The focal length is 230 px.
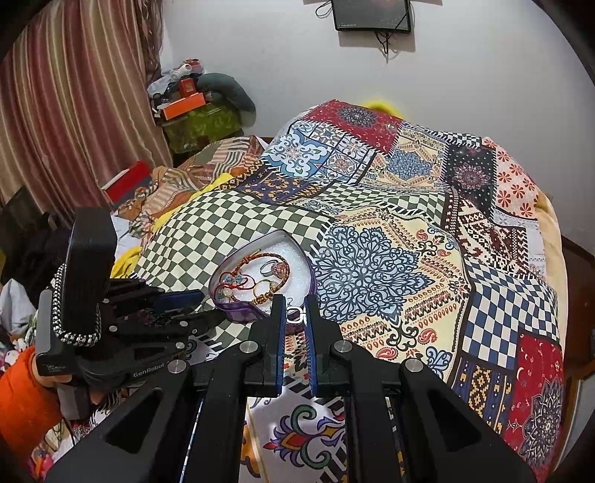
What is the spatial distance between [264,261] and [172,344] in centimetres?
11.8

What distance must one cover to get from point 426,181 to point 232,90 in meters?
1.42

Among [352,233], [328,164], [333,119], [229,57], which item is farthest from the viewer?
[229,57]

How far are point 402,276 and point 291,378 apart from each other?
0.475 feet

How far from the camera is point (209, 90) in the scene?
119.4 cm

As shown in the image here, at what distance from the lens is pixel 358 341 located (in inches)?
6.05

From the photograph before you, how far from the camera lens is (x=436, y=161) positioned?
46.1cm

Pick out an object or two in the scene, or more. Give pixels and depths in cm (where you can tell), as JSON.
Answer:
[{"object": "curtain", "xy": [74, 93]}, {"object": "bedspread", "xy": [428, 241], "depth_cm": 23.3}]

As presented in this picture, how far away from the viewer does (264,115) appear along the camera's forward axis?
1.48 metres

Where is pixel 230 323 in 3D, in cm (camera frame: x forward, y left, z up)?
(21.0, 5.7, -7.6)

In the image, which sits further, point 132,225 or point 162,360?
point 132,225

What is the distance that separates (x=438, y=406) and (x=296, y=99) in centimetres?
158.5

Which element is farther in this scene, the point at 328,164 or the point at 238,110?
the point at 238,110

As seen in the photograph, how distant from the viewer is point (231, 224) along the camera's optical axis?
11.46 inches

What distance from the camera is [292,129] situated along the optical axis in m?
0.50

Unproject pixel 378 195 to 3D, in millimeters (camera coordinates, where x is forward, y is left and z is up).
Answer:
(361, -150, 85)

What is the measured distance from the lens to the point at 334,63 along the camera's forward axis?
3.218 feet

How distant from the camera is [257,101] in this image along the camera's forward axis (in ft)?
4.61
